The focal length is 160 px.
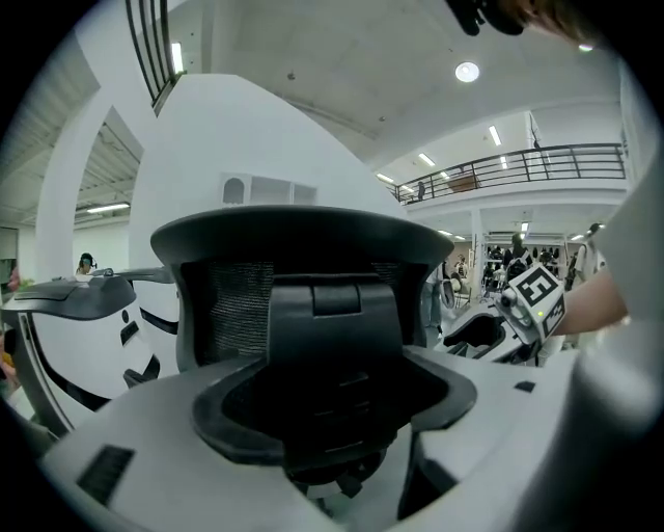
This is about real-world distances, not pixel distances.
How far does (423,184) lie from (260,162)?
17.384ft

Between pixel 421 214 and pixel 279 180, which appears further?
pixel 421 214

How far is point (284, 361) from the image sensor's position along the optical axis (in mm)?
74

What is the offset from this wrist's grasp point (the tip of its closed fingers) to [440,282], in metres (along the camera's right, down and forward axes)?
(1.789, 0.199, 2.231)

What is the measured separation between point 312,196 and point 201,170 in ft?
3.788

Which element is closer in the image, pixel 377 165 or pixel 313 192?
pixel 313 192

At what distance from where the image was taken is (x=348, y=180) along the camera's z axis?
1.944 m

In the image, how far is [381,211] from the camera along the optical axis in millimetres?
2381

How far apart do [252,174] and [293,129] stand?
85.7cm

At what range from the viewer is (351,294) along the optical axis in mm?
91

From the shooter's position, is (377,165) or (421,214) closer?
(421,214)

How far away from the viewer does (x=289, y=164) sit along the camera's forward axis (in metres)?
1.456

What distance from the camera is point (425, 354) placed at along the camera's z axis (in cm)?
8.5

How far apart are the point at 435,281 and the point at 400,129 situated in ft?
16.790

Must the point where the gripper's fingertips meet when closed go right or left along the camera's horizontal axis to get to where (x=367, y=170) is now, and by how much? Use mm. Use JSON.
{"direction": "right", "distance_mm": 528}

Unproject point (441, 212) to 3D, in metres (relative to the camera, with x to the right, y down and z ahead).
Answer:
(2.983, -1.522, 3.716)

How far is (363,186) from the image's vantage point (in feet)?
7.025

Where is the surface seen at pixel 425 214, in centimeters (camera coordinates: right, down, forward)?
(274.5, -157.6, 415.5)

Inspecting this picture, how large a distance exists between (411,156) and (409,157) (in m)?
0.106

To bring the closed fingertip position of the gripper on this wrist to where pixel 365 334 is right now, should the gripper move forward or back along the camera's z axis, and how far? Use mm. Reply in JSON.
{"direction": "back", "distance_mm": 27}

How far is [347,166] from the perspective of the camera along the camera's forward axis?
6.398 ft

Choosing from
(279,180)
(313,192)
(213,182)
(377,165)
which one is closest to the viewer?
(213,182)

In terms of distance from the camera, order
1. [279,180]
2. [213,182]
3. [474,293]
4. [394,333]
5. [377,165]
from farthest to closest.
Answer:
[377,165], [474,293], [279,180], [213,182], [394,333]

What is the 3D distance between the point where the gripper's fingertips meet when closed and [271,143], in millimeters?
1960

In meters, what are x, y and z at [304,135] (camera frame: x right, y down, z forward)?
(-0.363, -1.618, 1.569)

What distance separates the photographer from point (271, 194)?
1507mm

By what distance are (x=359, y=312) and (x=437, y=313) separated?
3028 millimetres
